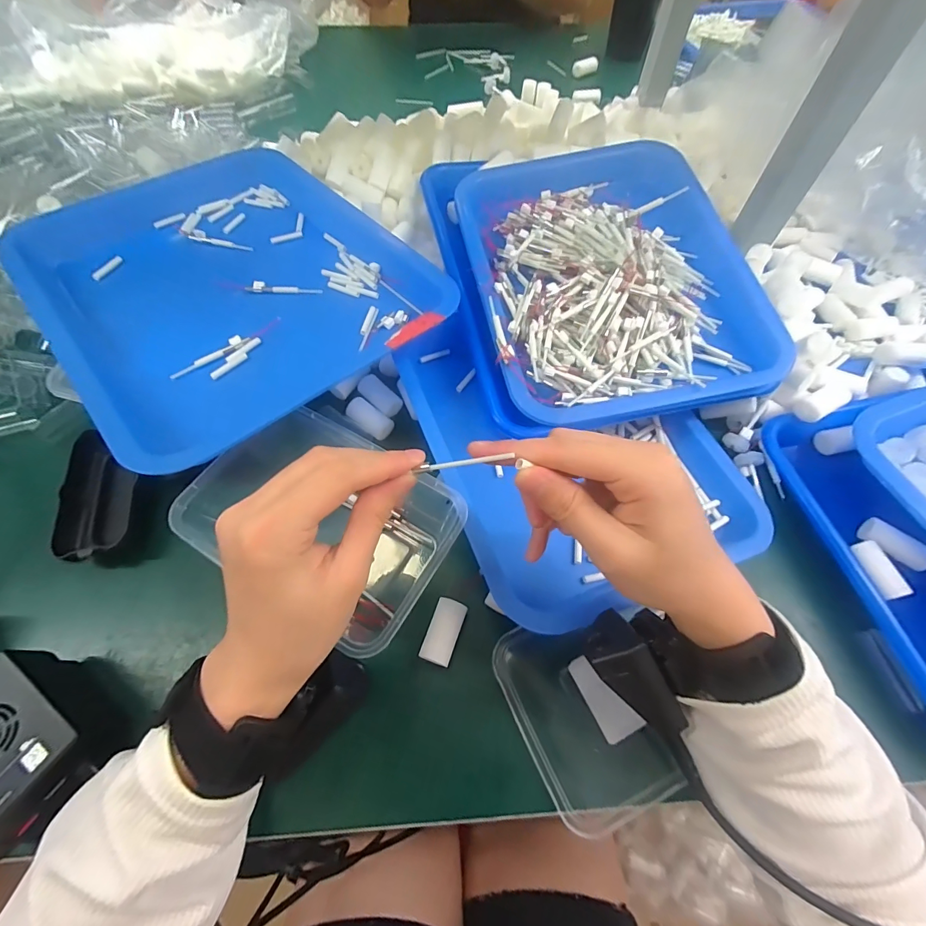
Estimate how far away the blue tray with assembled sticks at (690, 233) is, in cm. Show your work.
Edges: (483, 310), (744, 258)
Real span ≈ 22.9 cm
Span in the image = √((744 − 483)² + (310 − 258)²) = 266 px
Focal length ≈ 430 px
Distance from the camera = focal length × real span / span in the image = 430 × 22.9 / 266 = 37.0 cm
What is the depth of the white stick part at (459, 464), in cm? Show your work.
Edges: (417, 469), (515, 457)
Real span ≈ 4.7 cm
Span in the image = √((515 − 417)² + (469 − 457)²) = 99 px
Distance from the camera = focal length × real span / span in the image = 430 × 4.7 / 99 = 20.4 cm
